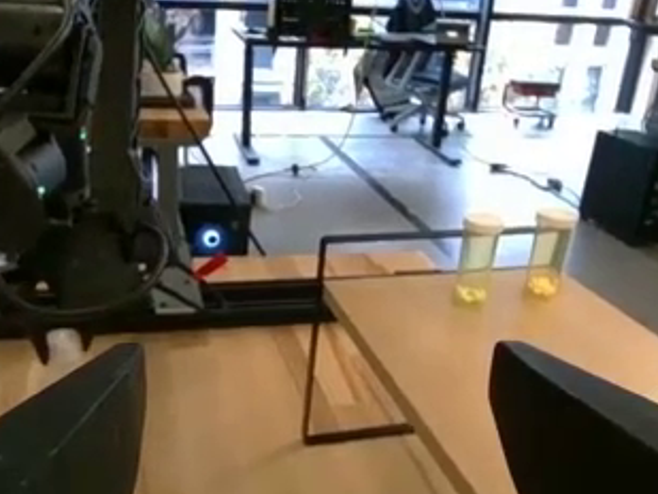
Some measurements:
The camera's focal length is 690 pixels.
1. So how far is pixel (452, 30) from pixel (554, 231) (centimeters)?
approx 464.7 cm
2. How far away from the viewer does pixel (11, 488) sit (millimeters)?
About 60 mm from the camera.
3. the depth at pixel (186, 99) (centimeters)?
175.8 cm from the camera.
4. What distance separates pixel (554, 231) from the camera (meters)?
0.492 m or so.
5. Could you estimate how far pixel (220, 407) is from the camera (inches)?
Somewhere near 23.1 in.
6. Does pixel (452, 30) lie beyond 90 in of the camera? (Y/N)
Y
